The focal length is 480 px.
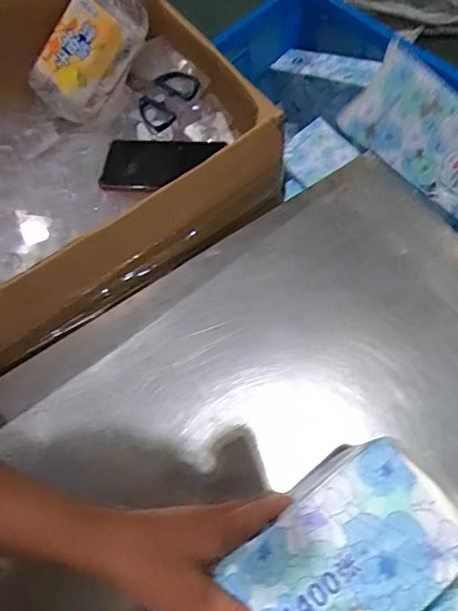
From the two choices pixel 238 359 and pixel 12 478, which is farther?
pixel 238 359

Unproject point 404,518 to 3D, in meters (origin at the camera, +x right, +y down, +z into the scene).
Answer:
(0.110, 0.133, 0.300)

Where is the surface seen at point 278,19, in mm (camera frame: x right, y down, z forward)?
(119, -686, 1111)

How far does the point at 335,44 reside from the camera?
4.207 feet

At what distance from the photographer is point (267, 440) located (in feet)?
1.552

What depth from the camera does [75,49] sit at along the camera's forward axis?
614 millimetres

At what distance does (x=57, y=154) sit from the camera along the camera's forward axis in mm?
675

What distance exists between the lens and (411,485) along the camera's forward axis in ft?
1.003

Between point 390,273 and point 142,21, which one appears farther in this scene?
point 142,21

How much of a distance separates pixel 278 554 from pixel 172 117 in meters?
0.514

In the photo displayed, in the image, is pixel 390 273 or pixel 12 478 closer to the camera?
pixel 12 478

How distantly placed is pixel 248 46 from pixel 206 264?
843 millimetres

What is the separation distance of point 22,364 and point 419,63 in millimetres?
734

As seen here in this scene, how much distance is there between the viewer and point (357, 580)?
11.53 inches

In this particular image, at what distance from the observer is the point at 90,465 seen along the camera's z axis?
475 mm

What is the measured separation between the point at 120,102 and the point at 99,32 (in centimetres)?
8.5

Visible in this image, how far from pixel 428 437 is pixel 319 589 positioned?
218mm

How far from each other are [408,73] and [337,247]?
42.9 centimetres

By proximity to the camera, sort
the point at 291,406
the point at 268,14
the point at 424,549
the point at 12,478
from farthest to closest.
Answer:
the point at 268,14 > the point at 291,406 > the point at 12,478 > the point at 424,549

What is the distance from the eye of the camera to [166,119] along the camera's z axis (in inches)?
25.44

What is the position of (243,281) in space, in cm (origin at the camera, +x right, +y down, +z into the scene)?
(1.6, -2.7, 52.8)

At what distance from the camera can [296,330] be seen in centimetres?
51.2

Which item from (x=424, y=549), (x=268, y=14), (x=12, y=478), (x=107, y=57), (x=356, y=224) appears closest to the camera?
(x=424, y=549)
